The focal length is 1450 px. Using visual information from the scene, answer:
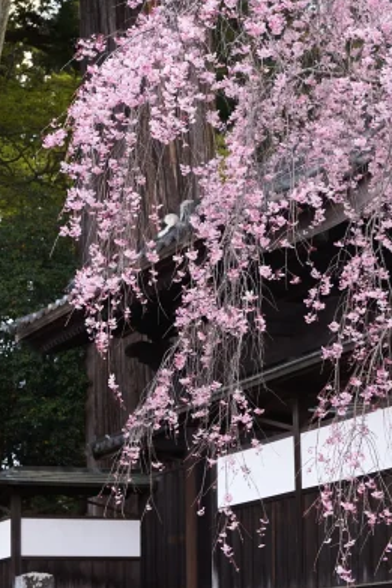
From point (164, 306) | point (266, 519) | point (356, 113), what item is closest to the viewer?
point (356, 113)

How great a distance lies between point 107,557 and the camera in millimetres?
16367

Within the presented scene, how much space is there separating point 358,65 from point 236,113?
977 millimetres

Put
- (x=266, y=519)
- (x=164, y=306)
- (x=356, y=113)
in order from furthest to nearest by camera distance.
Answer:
1. (x=164, y=306)
2. (x=266, y=519)
3. (x=356, y=113)

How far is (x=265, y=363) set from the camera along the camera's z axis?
13.8 meters

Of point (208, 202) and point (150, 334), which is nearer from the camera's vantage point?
point (208, 202)

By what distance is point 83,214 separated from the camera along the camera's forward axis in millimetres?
18515

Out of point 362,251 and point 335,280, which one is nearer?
point 362,251

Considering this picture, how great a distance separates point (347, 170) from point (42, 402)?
10.6m

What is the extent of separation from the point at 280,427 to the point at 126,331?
3.81 meters

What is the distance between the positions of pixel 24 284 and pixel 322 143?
10.9m

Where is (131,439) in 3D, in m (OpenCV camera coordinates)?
(-0.49, 1.11, 11.09)

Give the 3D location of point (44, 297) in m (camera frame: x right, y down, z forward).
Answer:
(-2.15, 0.04, 20.72)

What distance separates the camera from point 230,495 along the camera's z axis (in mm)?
12752

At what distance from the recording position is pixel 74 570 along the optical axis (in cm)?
1621

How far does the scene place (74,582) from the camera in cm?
1621

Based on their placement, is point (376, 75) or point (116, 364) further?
point (116, 364)

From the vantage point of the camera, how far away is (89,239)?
17.1 meters

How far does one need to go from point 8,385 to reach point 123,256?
8781 millimetres

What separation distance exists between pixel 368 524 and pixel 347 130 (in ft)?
9.38

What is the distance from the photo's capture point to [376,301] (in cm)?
1040

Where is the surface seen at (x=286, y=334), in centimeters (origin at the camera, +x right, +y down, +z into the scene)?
(87, 39, 1394)

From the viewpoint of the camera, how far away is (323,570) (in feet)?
36.6
